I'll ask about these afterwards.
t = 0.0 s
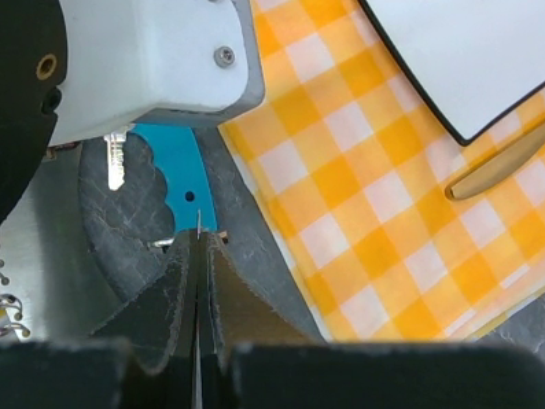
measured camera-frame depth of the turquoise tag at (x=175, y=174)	12 inches
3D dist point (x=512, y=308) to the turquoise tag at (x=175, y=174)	9 inches
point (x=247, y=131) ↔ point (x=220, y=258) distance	8 inches
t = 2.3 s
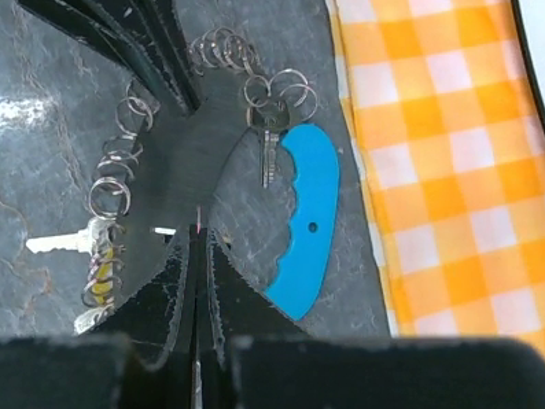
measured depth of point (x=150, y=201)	12 inches
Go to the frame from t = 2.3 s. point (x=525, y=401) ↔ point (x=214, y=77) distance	11 inches
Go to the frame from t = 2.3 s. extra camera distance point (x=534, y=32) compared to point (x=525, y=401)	12 inches
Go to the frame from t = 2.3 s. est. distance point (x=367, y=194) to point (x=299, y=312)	3 inches
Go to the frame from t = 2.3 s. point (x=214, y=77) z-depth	12 inches
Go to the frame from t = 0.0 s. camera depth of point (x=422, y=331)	14 inches
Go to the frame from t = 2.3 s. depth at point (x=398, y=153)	13 inches
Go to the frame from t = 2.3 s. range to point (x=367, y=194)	13 inches
